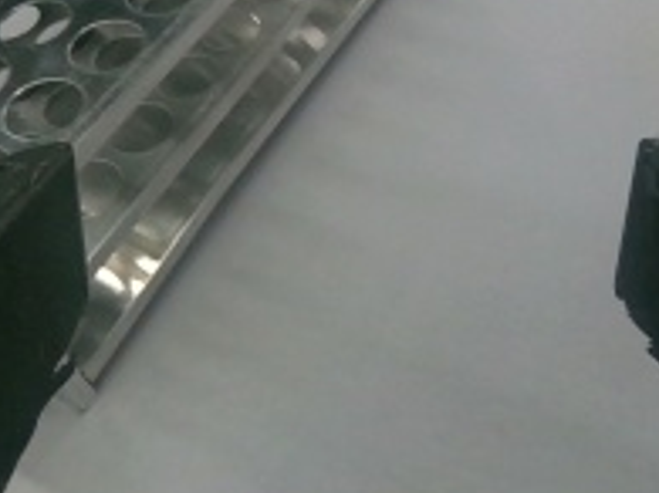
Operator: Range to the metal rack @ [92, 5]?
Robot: 18.3 cm
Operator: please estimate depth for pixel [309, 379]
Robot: 20.2 cm
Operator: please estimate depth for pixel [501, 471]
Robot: 18.6 cm
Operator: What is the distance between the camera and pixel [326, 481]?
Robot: 18.7 cm
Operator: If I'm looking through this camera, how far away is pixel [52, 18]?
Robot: 18.2 cm
